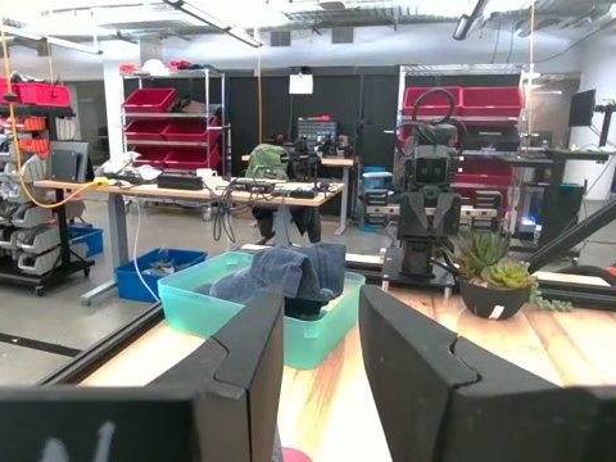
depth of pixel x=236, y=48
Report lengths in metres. 5.07 metres
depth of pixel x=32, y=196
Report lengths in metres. 2.56 metres
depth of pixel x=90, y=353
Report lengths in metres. 0.49 metres
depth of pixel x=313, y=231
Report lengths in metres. 3.35 metres
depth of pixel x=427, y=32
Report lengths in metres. 4.69 metres
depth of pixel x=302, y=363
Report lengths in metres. 0.50 metres
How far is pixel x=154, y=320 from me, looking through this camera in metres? 0.60 metres
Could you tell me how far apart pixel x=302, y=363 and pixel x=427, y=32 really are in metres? 4.99 metres
